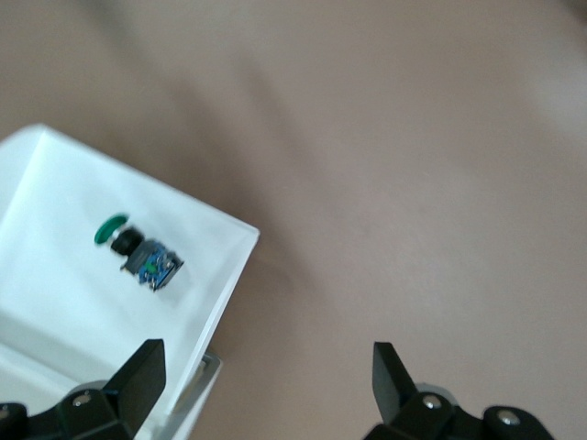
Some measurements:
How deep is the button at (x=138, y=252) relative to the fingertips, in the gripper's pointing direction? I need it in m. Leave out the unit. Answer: 0.169
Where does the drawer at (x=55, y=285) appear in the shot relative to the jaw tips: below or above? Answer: above
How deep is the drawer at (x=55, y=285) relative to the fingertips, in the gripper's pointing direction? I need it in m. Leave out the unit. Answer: 0.202
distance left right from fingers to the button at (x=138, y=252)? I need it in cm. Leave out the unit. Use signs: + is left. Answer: 13.4
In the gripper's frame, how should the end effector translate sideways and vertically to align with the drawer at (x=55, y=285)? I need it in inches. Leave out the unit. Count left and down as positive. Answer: 9.3, 1.2
